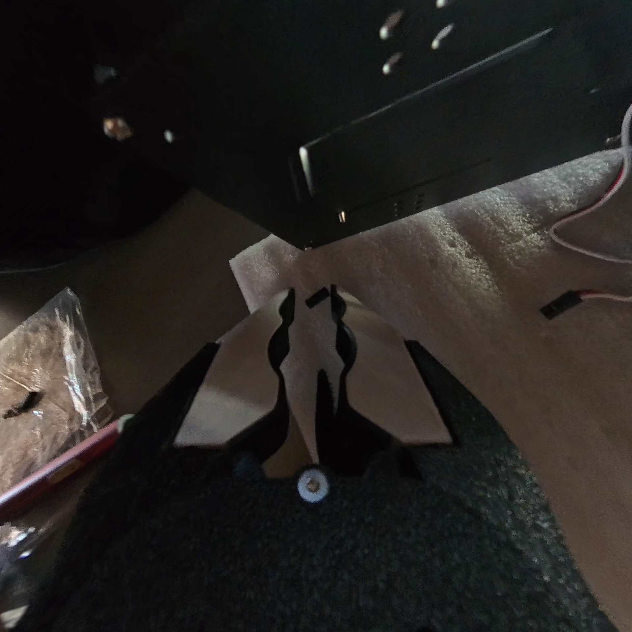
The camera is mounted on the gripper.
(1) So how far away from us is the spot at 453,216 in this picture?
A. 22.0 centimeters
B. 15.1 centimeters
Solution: B
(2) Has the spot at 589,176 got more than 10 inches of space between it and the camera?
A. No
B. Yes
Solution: A
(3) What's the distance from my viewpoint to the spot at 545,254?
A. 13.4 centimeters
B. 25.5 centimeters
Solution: A
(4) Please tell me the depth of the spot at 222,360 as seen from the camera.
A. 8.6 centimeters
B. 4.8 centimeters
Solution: A
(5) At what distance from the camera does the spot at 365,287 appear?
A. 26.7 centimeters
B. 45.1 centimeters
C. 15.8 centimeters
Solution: C
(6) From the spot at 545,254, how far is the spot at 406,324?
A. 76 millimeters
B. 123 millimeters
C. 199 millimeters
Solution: A
